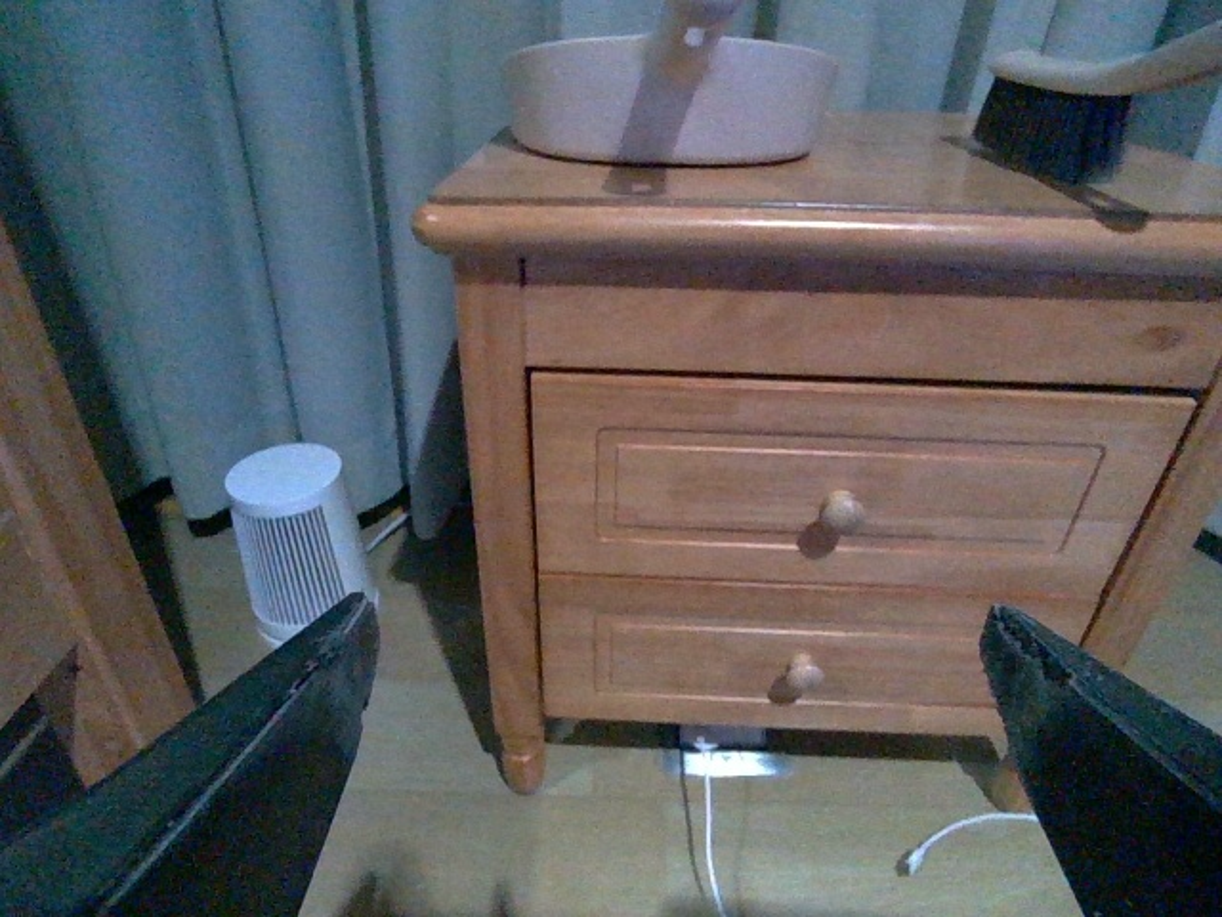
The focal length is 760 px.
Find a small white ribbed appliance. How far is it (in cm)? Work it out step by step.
Location: (294, 520)
Edge pixels: (240, 555), (356, 524)
Size in pixels = sqrt((356 - 240)**2 + (555 - 524)**2) = 120 px
Real size ~ 11.4 cm
Distance = focal length * real size / size in pixels = 760 * 11.4 / 120 = 72.2 cm
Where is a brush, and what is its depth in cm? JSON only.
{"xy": [1054, 115], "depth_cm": 43.3}
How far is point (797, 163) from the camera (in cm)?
45.6
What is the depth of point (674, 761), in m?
0.689
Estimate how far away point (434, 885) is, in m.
0.592
